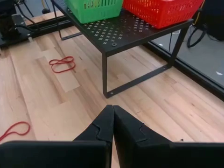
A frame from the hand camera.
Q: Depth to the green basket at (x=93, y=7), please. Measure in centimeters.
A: Approximately 29 centimeters.
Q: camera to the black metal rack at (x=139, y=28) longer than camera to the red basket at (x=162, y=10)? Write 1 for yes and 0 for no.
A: 1
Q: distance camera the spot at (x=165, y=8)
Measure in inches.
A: About 10 inches.
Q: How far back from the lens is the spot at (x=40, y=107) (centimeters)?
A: Roughly 33 centimeters.
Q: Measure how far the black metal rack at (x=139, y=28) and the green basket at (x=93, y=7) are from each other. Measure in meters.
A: I get 0.10 meters.
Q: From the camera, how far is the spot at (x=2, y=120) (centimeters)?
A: Roughly 31 centimeters from the viewpoint.
